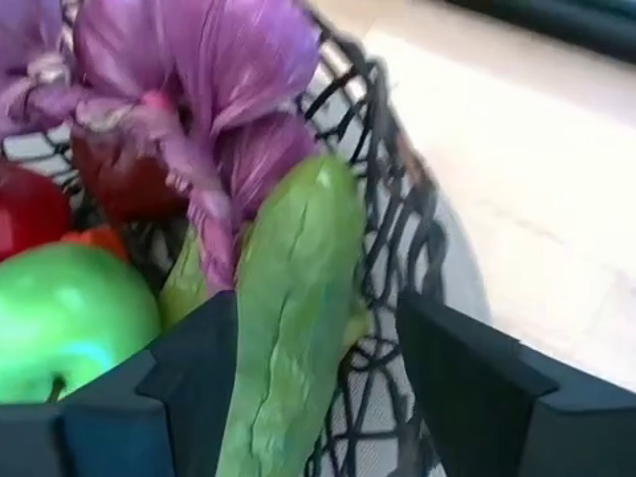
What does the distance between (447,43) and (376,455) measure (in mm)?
220

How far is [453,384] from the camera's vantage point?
79mm

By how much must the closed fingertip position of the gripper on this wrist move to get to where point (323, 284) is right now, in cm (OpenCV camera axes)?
(0.2, -0.2, 3.7)

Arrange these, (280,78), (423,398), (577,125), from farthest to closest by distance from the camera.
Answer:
(577,125), (280,78), (423,398)

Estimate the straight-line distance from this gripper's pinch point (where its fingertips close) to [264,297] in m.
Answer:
0.03

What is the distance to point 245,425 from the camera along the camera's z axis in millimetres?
137

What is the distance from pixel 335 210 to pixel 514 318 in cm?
12.0

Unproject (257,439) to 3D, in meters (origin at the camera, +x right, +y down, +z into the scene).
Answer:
(-0.020, 0.066, 0.138)

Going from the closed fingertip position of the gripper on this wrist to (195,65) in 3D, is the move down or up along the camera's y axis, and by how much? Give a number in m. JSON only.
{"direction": "up", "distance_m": 0.072}

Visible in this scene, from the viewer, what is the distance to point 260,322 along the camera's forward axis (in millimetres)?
138

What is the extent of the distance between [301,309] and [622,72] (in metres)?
0.21

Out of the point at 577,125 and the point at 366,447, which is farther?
the point at 577,125

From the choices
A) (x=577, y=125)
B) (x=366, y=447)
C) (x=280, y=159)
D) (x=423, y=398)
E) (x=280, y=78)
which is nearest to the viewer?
(x=423, y=398)

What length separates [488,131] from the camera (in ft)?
0.77

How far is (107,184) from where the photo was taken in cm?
19.5

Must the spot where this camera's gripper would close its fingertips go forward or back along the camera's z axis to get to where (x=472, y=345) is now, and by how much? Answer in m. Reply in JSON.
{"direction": "back", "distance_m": 0.035}

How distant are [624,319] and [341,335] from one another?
13.8 centimetres

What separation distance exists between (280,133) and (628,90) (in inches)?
7.35

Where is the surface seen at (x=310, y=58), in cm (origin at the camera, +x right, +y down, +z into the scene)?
(-0.3, -5.8, 13.8)

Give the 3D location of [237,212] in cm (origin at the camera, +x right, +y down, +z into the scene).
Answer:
(-2.9, -0.9, 15.3)

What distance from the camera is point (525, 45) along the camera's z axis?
9.47 inches

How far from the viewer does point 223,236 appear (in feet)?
0.48

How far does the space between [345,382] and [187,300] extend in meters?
0.09

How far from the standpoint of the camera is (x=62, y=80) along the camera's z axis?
0.466 feet

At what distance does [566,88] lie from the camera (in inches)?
9.17

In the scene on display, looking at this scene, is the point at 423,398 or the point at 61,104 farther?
the point at 61,104

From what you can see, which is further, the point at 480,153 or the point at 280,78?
the point at 480,153
